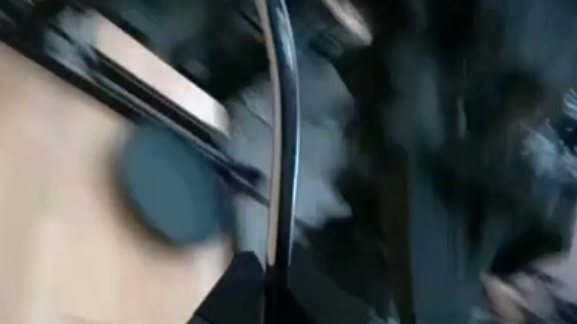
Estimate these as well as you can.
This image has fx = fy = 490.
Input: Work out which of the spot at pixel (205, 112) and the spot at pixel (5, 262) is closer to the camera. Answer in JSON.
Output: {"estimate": "spot at pixel (5, 262)"}
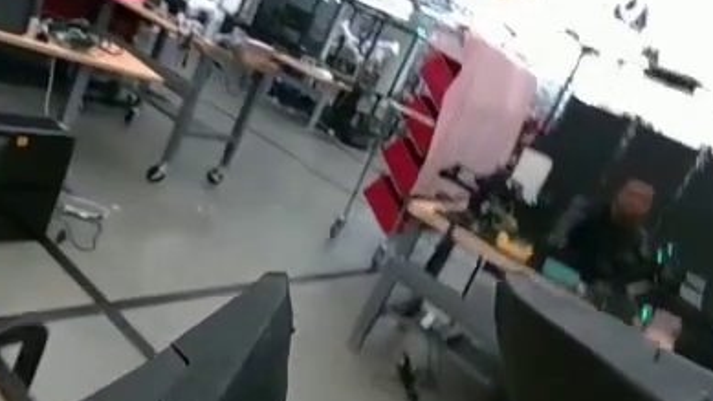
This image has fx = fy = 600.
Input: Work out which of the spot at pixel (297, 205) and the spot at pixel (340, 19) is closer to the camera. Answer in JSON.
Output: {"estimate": "spot at pixel (297, 205)"}
